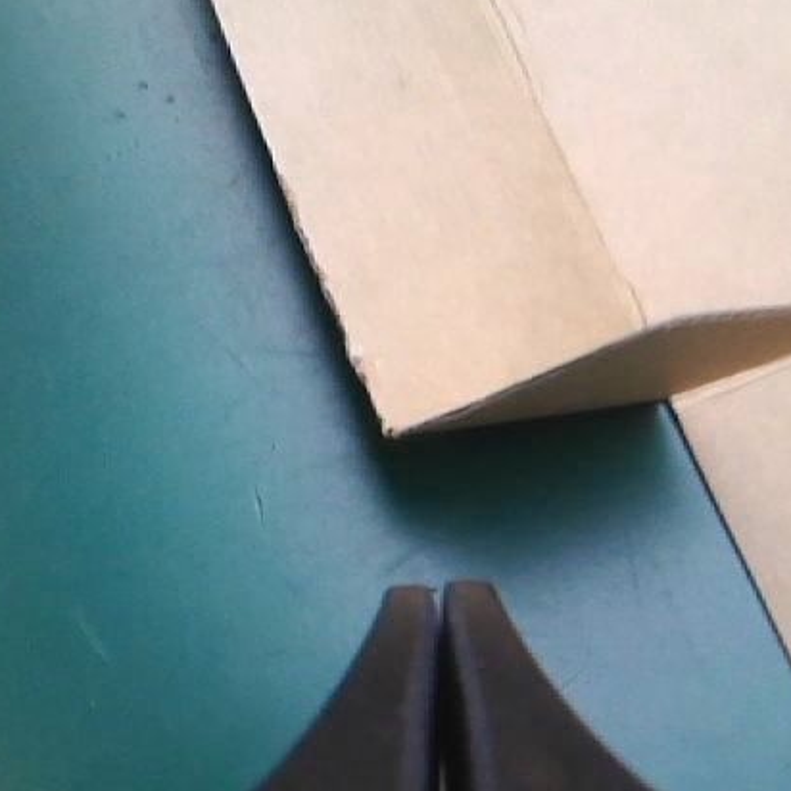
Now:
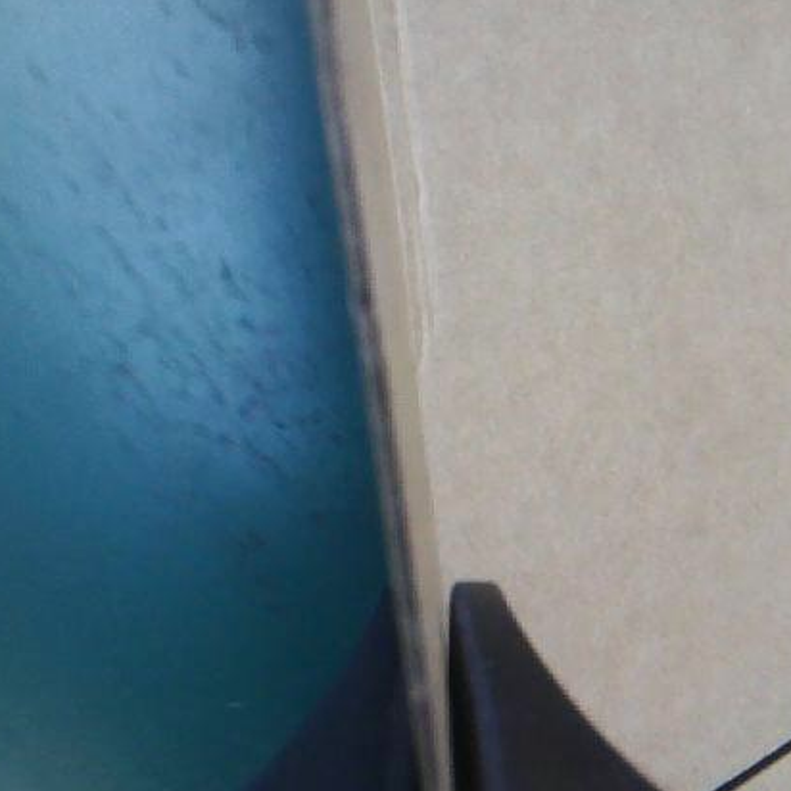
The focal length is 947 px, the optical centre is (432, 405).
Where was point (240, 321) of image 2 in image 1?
out of view
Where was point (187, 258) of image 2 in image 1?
out of view
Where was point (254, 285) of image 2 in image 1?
out of view
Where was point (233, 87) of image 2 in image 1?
out of view
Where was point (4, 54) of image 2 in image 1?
out of view
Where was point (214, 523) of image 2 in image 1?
out of view
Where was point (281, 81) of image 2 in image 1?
out of view
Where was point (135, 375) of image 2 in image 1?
out of view
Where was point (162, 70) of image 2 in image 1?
out of view
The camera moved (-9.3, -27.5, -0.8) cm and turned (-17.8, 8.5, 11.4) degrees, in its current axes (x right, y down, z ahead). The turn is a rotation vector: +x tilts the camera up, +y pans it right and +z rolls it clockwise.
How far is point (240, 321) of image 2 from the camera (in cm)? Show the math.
In image 1: out of view, so can't triangulate
Estimated depth ≈ 27.3 cm
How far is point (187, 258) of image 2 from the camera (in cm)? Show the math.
In image 1: out of view, so can't triangulate
Estimated depth ≈ 27.2 cm
